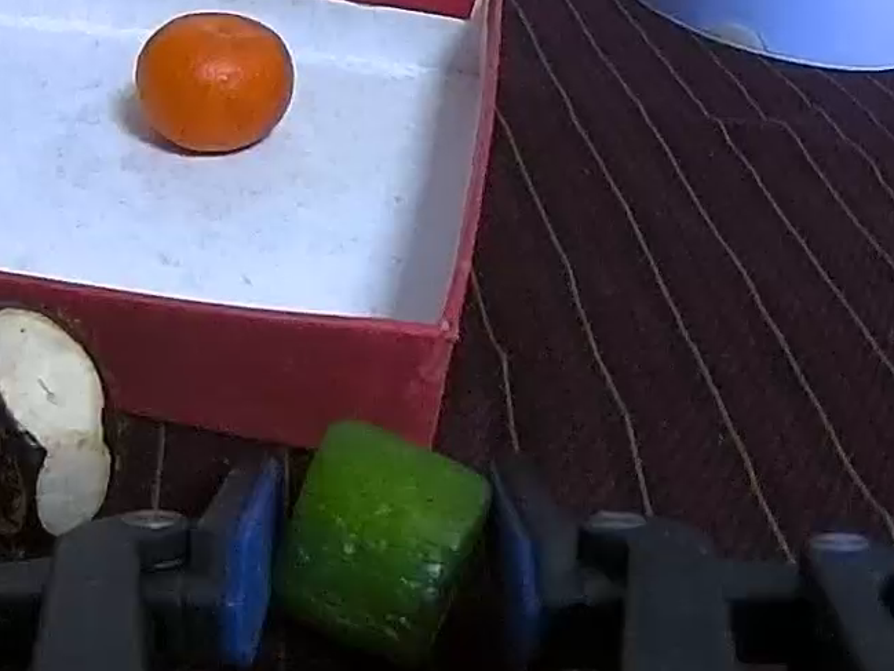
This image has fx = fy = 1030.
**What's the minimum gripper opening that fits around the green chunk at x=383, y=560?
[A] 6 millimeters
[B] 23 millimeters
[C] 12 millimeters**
[B] 23 millimeters

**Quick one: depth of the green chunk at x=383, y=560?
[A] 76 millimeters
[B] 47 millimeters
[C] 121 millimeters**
[C] 121 millimeters

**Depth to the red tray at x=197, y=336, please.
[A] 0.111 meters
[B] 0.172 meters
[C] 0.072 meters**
[B] 0.172 meters

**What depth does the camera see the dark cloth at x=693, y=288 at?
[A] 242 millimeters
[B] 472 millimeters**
[A] 242 millimeters

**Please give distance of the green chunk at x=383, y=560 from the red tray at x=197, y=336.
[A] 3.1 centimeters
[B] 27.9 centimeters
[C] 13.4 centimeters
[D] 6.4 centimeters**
[D] 6.4 centimeters

